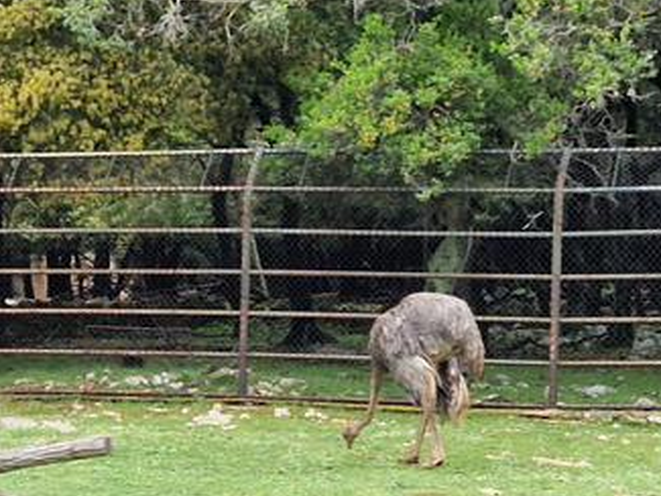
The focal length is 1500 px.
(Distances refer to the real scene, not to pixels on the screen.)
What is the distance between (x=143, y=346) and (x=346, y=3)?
17.5 ft

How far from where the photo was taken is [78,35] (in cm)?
1805

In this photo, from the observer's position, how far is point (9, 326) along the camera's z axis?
69.2ft

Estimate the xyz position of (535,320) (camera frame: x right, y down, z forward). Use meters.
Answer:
(2.13, 0.75, 16.08)

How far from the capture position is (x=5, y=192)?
1593cm

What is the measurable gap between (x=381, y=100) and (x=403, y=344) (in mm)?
5127

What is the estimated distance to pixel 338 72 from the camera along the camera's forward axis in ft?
64.3

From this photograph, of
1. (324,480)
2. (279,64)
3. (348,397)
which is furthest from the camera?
(279,64)

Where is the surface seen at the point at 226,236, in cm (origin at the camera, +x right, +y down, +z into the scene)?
(-145, -16, 2098)

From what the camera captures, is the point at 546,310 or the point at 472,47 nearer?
the point at 472,47

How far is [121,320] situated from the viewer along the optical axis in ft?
69.3

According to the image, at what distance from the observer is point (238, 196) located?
63.5 feet

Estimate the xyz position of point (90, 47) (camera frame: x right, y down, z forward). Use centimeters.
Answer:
(-309, -259, 1913)

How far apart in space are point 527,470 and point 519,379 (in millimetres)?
8079

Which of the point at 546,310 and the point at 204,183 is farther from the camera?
the point at 546,310

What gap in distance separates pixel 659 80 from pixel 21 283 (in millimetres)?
9739

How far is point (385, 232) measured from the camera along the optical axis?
16173 mm

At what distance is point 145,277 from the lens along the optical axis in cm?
2089

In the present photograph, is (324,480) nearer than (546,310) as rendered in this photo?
Yes

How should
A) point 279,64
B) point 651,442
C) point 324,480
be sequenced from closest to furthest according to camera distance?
point 324,480 → point 651,442 → point 279,64

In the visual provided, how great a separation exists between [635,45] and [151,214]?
6.10 m

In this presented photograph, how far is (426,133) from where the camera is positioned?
16526mm

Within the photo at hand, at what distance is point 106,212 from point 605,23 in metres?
6.29
